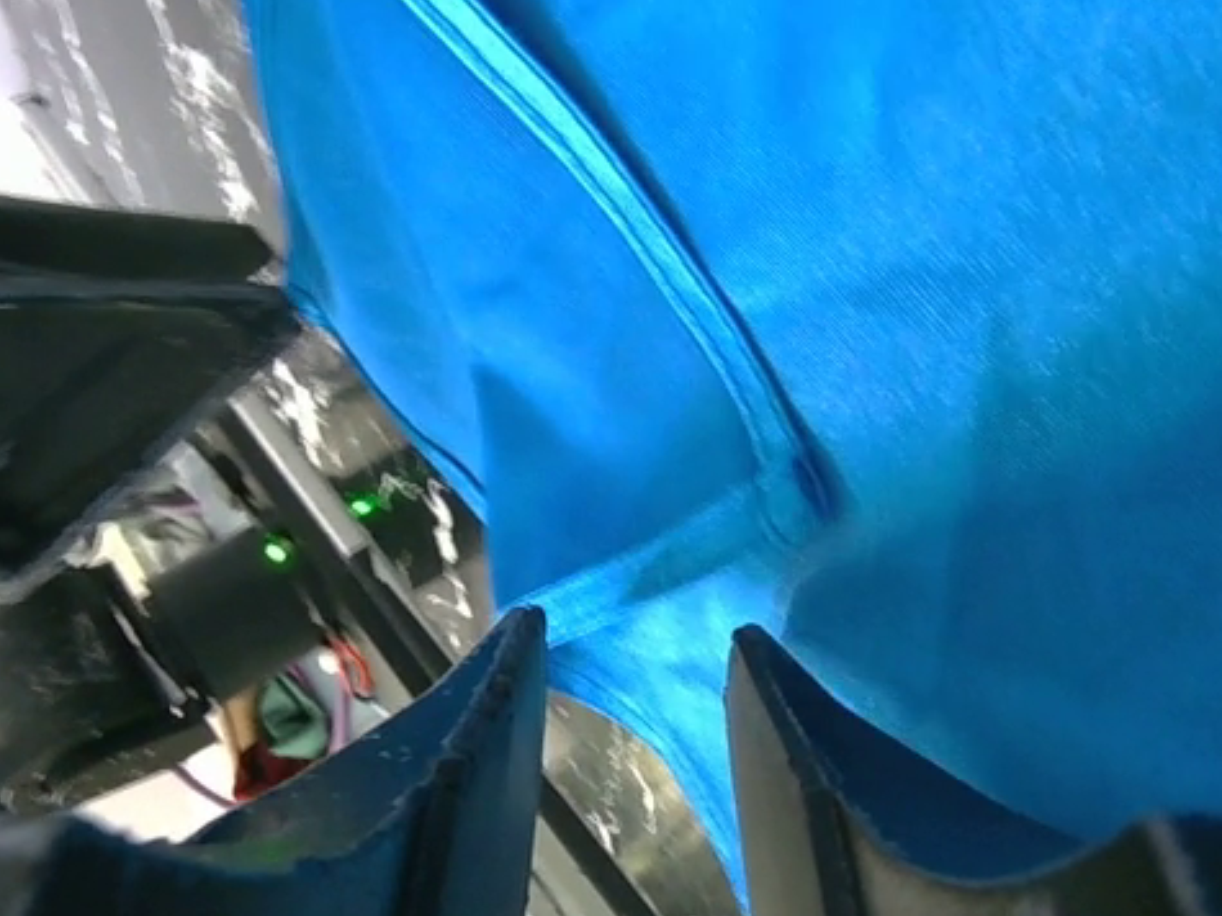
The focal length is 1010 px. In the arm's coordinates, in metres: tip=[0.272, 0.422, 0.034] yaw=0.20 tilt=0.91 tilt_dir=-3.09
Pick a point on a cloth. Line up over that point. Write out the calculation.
Cloth: pixel (917, 274)
Where the gripper would land: (685, 597)
Error right in the picture: about 0.025 m
Error up in the picture: about 0.064 m
Picture right, in the arm's axes = (cos(yaw), sin(yaw)) = (cos(0.20), sin(0.20)) = (0.980, 0.199)
Picture up, in the arm's axes = (-sin(yaw), cos(yaw)) = (-0.199, 0.980)
Move = error right * picture right + error up * picture up = 0.025 * (0.980, 0.199) + 0.064 * (-0.199, 0.980) = (0.012, 0.068) m
Target = tip + move = (0.272, 0.422) + (0.012, 0.068) = (0.284, 0.490) m
Distance to move = sqrt(0.012^2 + 0.068^2) = 0.069 m
Lined up before moving (within 0.02 m)? 0.069 >= 0.02, so no
